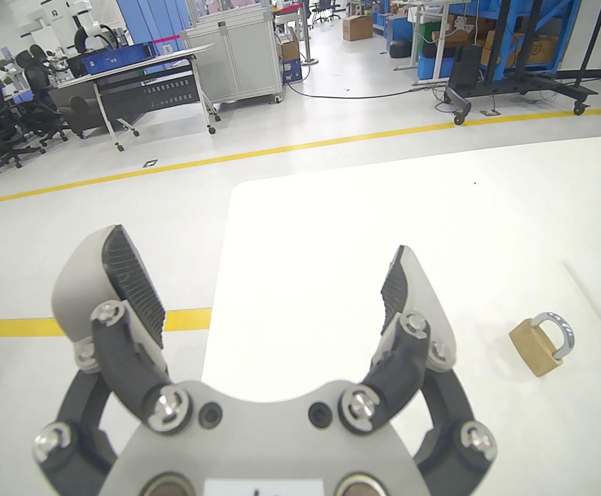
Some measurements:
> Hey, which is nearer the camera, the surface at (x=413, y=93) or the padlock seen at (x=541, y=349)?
the padlock seen at (x=541, y=349)
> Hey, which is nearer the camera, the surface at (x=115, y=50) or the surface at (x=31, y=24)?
the surface at (x=115, y=50)
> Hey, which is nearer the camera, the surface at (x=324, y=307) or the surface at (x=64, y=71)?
the surface at (x=324, y=307)
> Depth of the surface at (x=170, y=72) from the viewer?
~2.2 m
